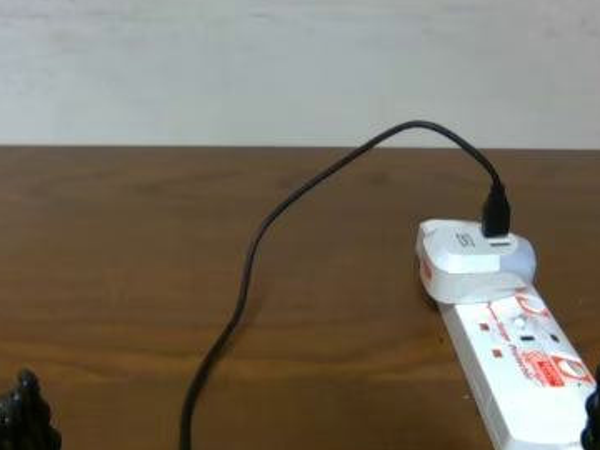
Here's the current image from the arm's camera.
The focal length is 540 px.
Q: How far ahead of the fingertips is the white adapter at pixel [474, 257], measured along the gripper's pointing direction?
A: ~22.4 centimeters.
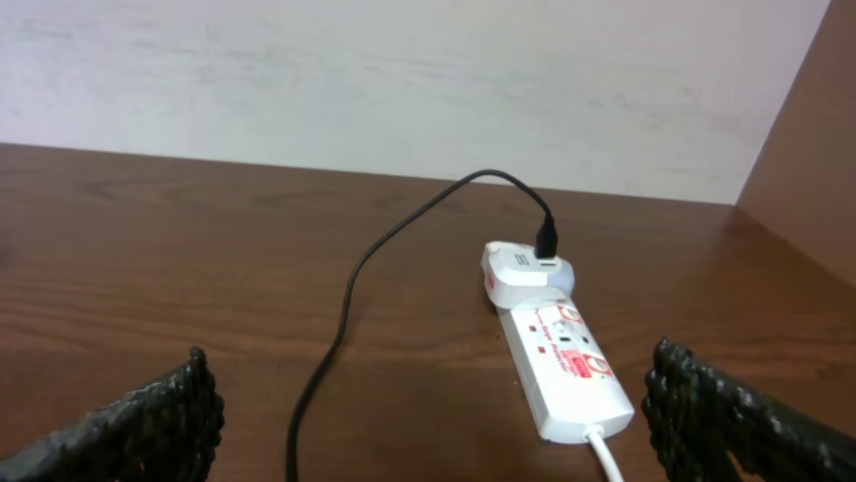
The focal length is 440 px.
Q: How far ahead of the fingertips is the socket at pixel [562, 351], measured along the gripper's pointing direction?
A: ~17.6 centimeters.
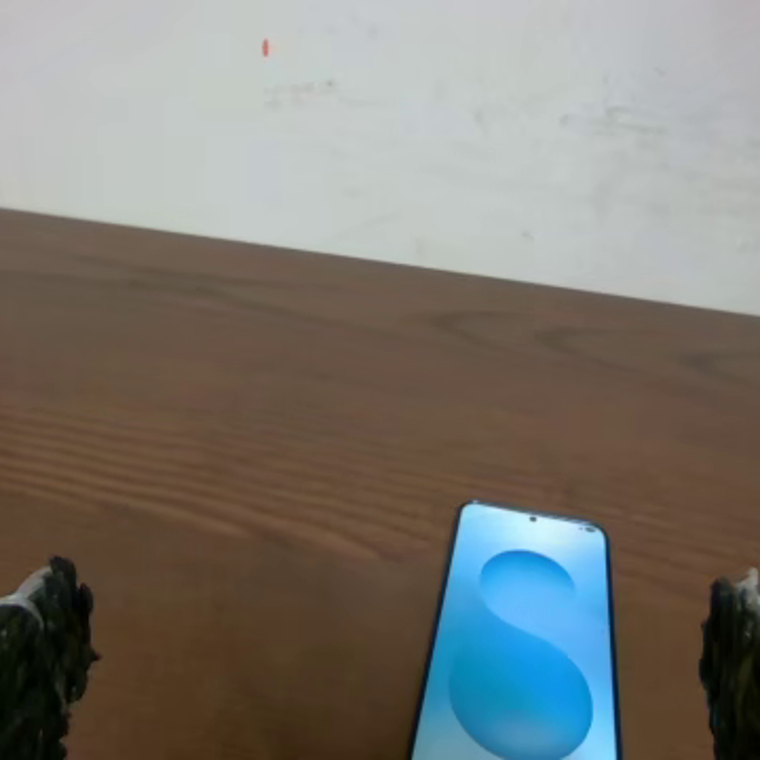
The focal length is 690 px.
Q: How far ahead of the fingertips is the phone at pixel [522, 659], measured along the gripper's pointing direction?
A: ~12.8 centimeters.
